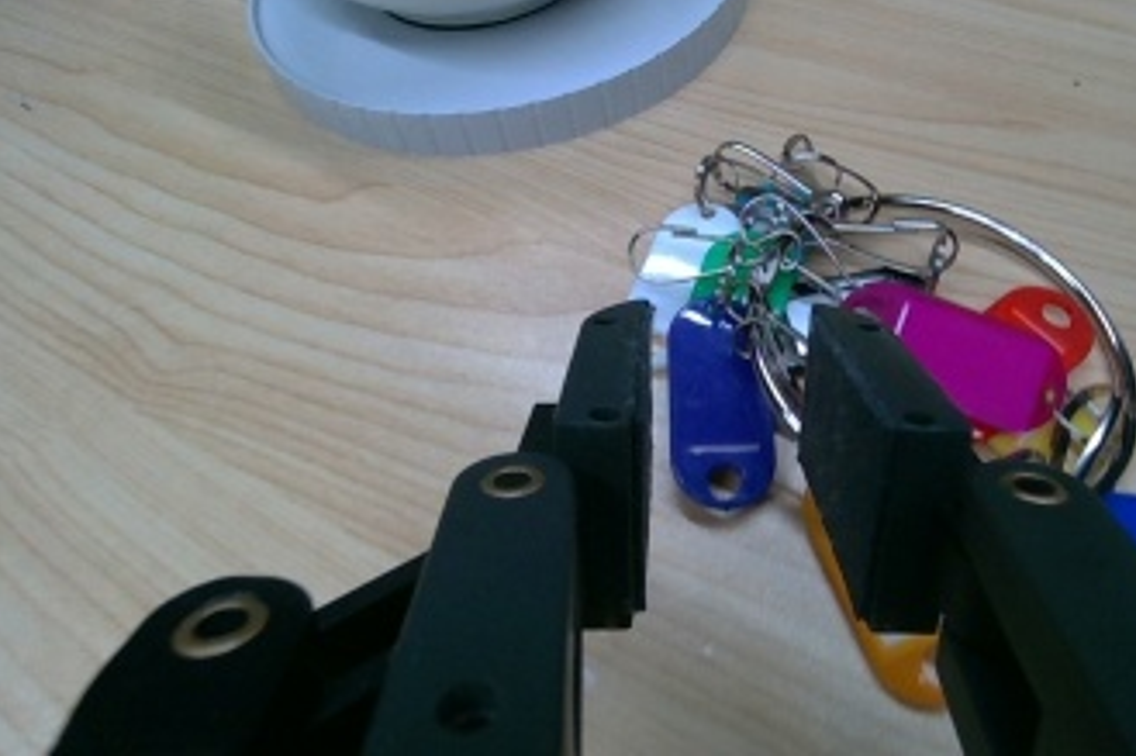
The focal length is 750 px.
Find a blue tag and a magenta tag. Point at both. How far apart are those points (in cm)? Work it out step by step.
Blue tag: at (723, 429), depth ~ 15.2 cm
Magenta tag: at (992, 364), depth ~ 15.4 cm
Gap across the image ~ 5.7 cm
Depth gap = 15.4 - 15.2 = 0.2 cm
Distance = sqrt(gap across the image**2 + depth gap**2) = sqrt(5.7**2 + 0.2**2) = 5.7 cm
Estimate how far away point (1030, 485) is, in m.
0.073
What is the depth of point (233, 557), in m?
0.155
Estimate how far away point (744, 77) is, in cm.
22.9
